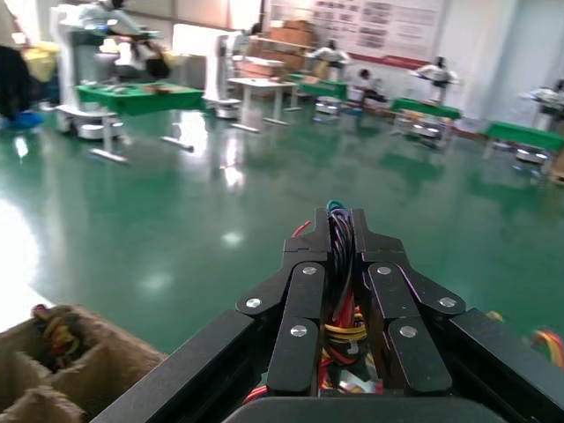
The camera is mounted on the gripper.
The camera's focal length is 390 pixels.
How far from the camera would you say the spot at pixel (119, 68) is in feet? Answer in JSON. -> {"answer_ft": 16.5}
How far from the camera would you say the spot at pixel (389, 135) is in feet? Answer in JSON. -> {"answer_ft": 21.2}
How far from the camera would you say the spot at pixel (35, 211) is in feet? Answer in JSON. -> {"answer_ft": 9.5}
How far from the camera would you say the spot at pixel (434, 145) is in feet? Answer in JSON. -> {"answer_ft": 20.3}
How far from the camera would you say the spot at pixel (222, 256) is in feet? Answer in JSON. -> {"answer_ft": 8.4}
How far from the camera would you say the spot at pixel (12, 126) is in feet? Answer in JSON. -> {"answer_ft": 15.2}
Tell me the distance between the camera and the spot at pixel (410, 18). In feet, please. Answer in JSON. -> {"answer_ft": 21.5}
